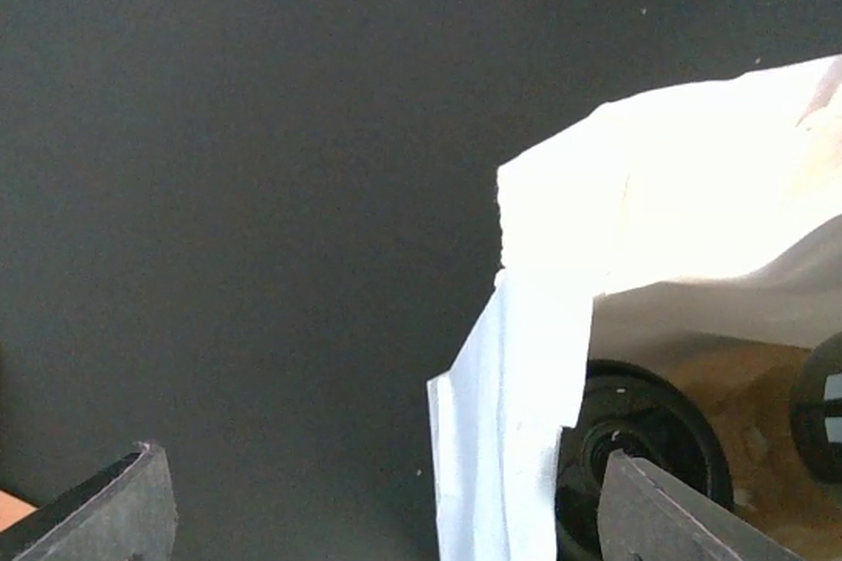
- The black lid seen at [646, 445], left of the hand or right of it?
- Right.
- How far to go forward till I'm level with the black lid seen at [646, 445]? Use cm. No need to be exact.
- About 9 cm.
